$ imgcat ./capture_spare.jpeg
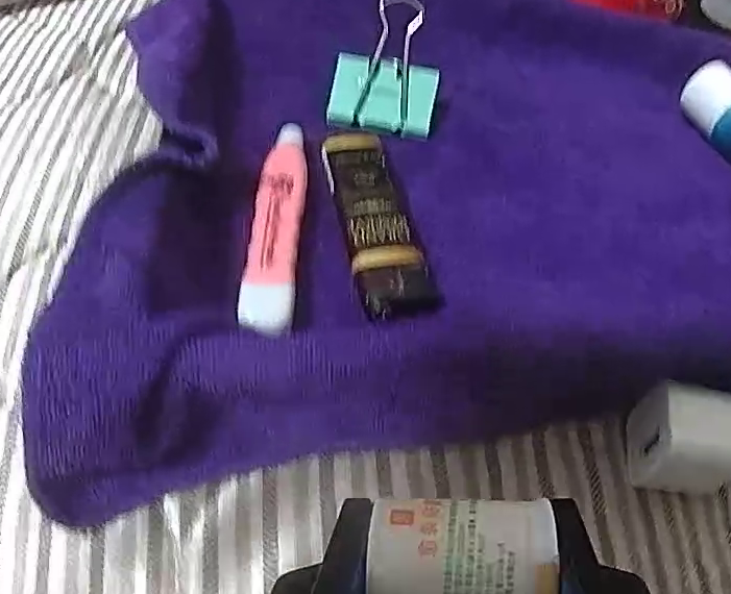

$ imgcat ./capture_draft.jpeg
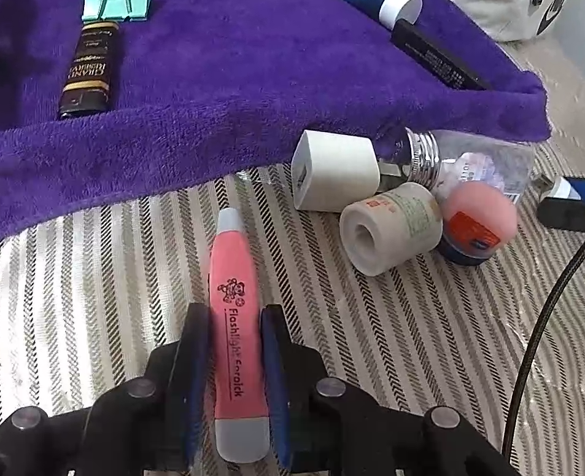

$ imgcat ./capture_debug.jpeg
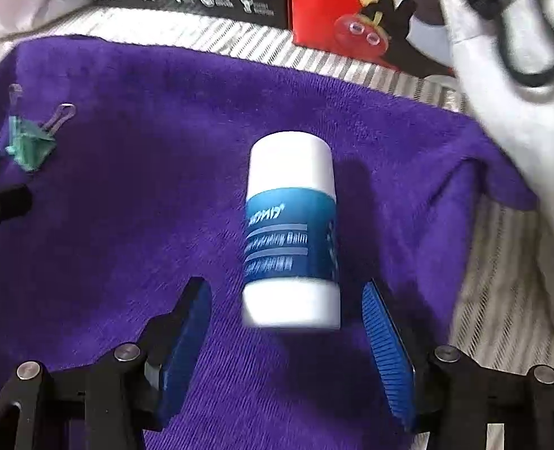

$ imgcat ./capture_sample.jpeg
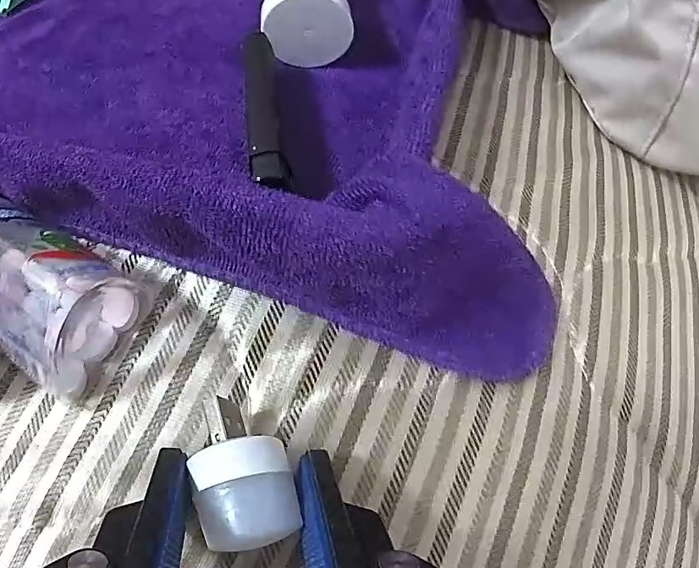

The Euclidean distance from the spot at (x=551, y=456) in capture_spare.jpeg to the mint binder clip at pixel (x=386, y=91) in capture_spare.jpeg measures fifteen centimetres.
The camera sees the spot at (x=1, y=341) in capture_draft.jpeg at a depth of ten centimetres.
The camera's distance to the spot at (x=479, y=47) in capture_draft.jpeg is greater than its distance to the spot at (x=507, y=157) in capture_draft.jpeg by seven centimetres.
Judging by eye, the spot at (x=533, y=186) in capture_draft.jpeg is twenty-one centimetres from the camera.
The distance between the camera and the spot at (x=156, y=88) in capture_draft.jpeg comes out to seventeen centimetres.
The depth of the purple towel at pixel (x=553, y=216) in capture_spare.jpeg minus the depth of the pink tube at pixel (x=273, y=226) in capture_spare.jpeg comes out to four centimetres.
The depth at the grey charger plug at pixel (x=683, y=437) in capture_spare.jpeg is sixteen centimetres.
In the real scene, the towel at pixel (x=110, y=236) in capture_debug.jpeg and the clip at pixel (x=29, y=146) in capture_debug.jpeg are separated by nine centimetres, point to point.
